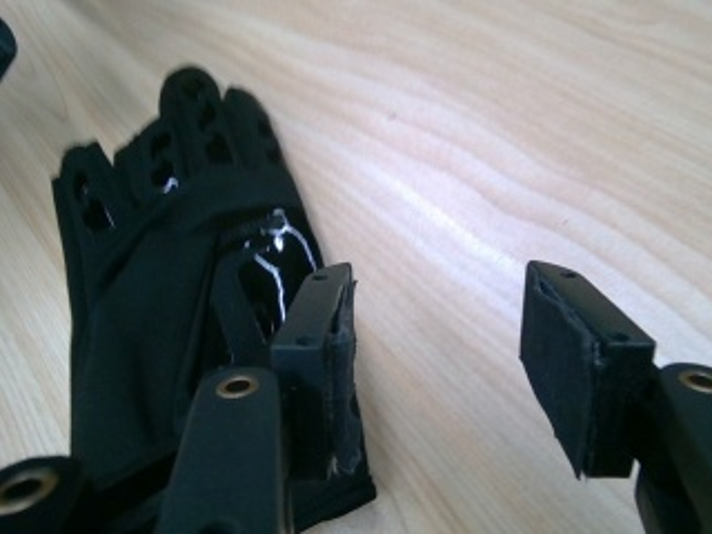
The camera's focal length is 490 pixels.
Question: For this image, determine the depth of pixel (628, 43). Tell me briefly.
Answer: Close to 21.1 centimeters.

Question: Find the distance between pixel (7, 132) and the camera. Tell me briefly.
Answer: Depth: 26.3 centimeters.

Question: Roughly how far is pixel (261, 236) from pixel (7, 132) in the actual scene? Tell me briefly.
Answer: The distance is about 17.4 centimeters.

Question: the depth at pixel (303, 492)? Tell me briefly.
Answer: 13.5 centimeters or so.

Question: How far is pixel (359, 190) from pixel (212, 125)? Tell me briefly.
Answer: About 7.2 centimeters.

